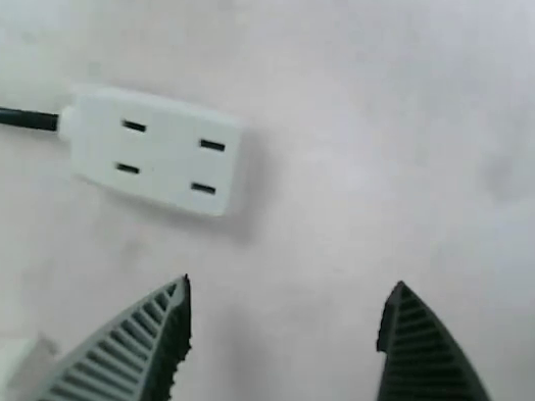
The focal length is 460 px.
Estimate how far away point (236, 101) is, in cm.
12.4
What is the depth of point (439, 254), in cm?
13.5
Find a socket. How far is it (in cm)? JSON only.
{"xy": [158, 151], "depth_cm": 12.7}
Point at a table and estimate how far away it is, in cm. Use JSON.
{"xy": [422, 86], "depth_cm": 11.8}
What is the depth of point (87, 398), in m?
0.090
